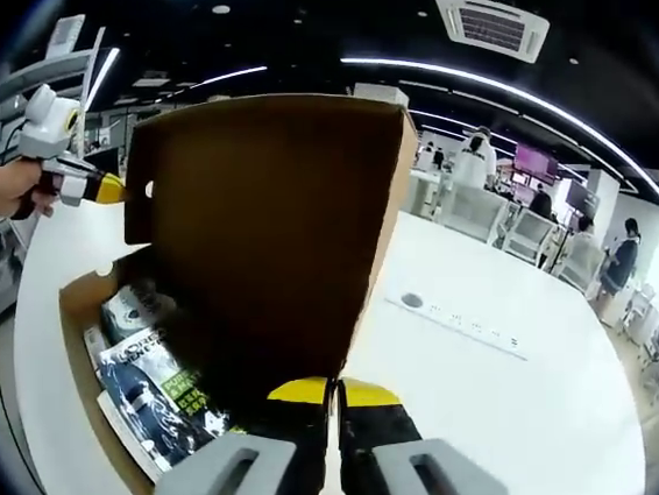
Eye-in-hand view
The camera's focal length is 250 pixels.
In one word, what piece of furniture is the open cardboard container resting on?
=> Table
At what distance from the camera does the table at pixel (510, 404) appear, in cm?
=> 21 cm
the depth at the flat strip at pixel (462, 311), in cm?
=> 40 cm
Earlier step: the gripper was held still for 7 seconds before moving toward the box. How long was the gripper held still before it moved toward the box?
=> 7 seconds
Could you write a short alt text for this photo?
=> A wide-angle view of a gripper with yellow-marked fingers at an open cardboard box on a white table in a busy office.
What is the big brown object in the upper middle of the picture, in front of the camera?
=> It is the raised flap or lid of an open cardboard box.
